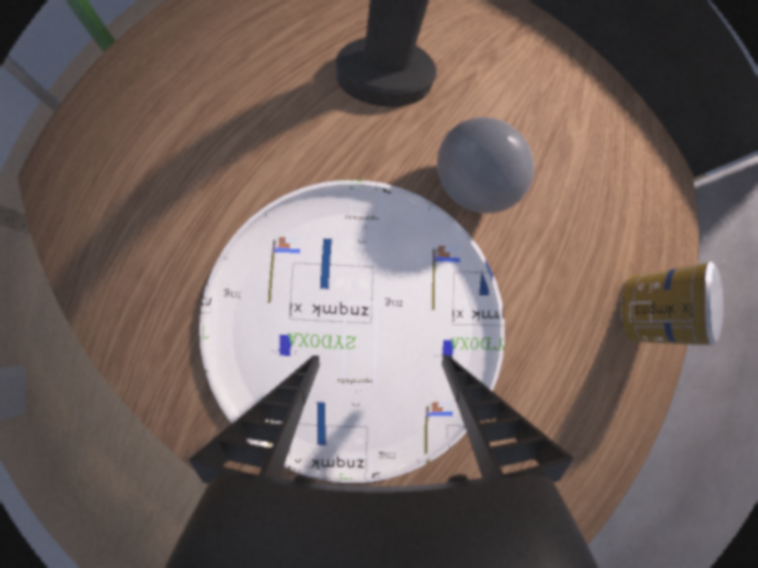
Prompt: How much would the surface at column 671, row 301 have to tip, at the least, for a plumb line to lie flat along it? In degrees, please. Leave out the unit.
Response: 0

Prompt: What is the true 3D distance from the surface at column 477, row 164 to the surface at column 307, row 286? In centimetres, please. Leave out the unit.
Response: 12.6

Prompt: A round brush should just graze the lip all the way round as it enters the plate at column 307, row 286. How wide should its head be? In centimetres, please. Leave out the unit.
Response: 19.7

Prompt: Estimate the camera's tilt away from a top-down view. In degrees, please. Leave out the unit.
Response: 8

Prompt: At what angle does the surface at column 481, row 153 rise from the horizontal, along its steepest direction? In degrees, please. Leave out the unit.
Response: 37

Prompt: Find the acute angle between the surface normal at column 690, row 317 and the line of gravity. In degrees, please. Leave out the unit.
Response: 90

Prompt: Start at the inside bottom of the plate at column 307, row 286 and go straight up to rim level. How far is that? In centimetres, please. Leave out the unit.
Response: 1.2

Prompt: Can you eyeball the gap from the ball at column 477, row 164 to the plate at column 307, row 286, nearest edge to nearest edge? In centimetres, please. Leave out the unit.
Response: 1.0

